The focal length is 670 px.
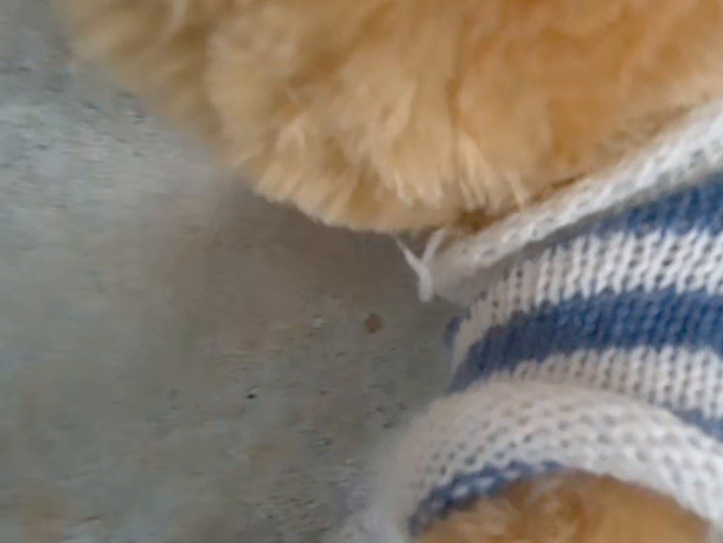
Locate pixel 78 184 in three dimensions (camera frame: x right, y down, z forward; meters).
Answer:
(-0.049, -0.014, 0.139)

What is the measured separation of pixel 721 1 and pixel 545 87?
2.2 cm

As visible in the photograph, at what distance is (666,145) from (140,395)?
0.342 feet

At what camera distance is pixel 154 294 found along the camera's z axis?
140 mm

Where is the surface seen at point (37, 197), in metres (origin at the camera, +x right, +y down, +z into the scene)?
(-0.055, -0.012, 0.137)

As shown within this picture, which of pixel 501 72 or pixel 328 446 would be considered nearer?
pixel 501 72

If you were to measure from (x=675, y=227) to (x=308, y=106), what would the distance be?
0.146 ft

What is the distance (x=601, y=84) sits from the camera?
73mm

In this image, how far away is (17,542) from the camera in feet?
0.424

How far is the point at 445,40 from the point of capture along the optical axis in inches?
2.99

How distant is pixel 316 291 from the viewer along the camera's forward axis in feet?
0.485

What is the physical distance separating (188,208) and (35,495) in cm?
5.4

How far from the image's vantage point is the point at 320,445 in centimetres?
14.4

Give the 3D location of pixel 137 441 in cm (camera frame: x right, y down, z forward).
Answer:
(-3.9, 3.0, 13.6)

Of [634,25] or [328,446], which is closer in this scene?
[634,25]

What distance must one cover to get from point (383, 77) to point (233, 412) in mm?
83

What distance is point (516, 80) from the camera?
0.246 feet

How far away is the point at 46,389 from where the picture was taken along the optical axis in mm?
133

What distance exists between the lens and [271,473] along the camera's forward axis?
0.462 feet
